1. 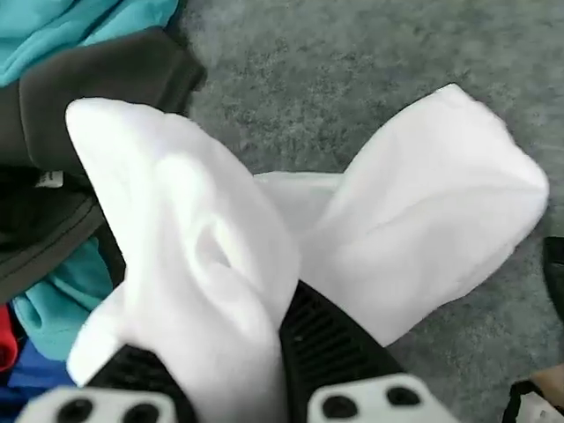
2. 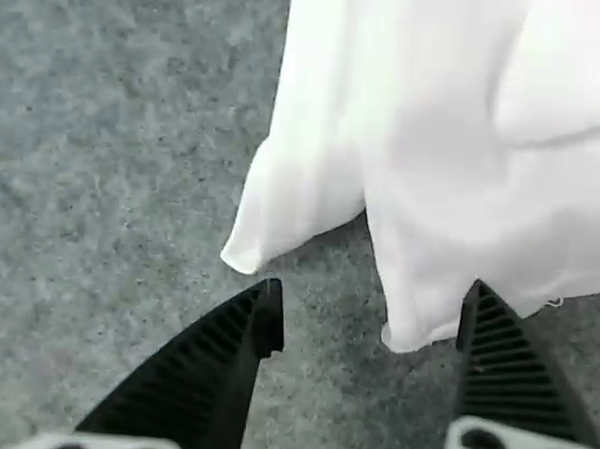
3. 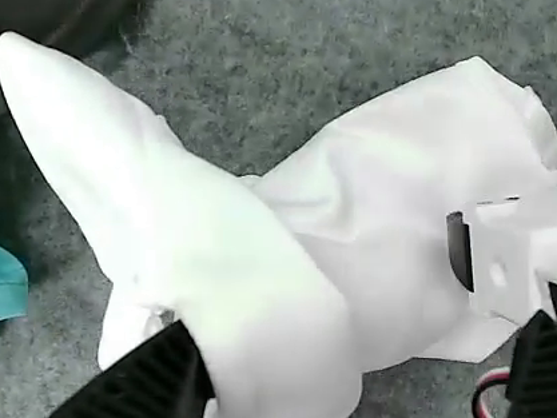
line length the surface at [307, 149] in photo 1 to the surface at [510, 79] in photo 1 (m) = 0.143
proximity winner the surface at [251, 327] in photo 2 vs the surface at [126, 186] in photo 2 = surface at [251, 327] in photo 2
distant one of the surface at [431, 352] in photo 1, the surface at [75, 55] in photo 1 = surface at [431, 352] in photo 1
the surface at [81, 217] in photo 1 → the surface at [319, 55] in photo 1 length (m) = 0.185
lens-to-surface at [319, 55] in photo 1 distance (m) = 0.272
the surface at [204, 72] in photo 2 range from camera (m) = 0.144
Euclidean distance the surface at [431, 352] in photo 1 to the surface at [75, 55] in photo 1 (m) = 0.287
